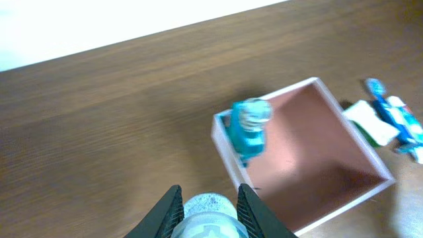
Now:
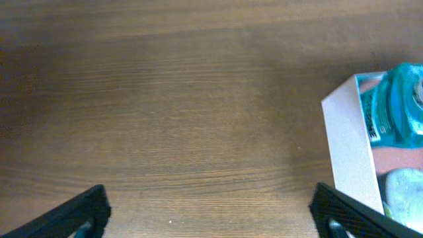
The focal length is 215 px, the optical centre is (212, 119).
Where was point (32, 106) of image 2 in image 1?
out of view
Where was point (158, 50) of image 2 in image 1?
[66, 128]
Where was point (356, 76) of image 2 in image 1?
[217, 115]
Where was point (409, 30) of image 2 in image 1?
[256, 70]
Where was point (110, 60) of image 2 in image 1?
[17, 149]
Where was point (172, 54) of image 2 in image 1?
[81, 128]
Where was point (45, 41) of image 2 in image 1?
out of view
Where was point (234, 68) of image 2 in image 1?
[139, 127]
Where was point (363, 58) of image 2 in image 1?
[233, 95]
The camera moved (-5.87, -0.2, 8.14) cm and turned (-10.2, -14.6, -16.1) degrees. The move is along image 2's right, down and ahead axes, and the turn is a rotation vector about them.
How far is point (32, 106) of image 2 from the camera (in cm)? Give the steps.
Match in image 1: out of view, so can't triangulate
Depth ≈ 37.5 cm
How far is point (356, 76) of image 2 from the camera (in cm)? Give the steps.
Match in image 1: (217, 115)
Lens distortion: small
Corrected for the turn = (217, 115) rotated by (10.2, 14.6, 16.1) degrees = (280, 85)
Shift in x = 280 − 356 = -76 px
Pixels from centre = 280 − 212 = 68 px
Depth = (focal length × move right − pixels from centre × move ahead) / shift = (215 × (-5.87) − 68 × 8.14) / (-76) = (-1262.05 − 553.52) / (-76) = -1815.57 / (-76) = 23.9 cm
